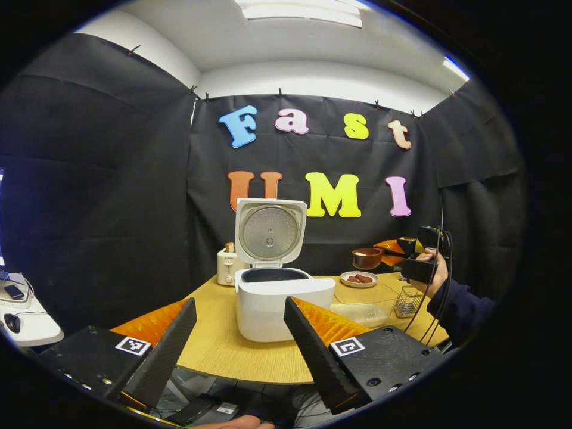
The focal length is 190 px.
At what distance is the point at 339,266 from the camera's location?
43.02 inches

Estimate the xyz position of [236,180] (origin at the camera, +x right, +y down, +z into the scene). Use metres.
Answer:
(-0.293, -0.239, 1.108)

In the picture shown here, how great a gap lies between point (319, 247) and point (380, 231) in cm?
42.7

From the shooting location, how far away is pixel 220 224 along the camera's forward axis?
1055 millimetres

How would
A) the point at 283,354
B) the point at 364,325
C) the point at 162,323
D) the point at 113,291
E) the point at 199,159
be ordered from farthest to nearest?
the point at 199,159
the point at 113,291
the point at 364,325
the point at 283,354
the point at 162,323

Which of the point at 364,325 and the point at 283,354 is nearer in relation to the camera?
the point at 283,354

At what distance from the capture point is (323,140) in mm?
1167

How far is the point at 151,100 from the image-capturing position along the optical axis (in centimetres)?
67.0

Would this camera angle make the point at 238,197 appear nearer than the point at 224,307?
No

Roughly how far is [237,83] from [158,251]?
5.315 feet

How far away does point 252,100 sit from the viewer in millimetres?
1137

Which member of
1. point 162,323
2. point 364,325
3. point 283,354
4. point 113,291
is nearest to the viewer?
point 162,323

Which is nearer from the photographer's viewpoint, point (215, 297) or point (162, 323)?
point (162, 323)

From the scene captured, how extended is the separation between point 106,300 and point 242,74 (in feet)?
7.123

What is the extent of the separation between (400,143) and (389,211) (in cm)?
61.3

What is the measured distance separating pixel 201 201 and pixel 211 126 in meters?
0.618

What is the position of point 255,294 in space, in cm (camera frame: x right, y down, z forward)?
(-5.4, 17.7, 33.8)

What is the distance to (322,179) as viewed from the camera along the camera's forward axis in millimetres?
1154

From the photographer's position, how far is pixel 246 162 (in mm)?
1129

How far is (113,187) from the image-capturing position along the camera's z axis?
0.555m

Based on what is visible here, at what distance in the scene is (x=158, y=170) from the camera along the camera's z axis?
31.94 inches

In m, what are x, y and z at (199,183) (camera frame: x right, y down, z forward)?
(-0.513, -0.215, 1.047)

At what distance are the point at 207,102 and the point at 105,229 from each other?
122.6cm
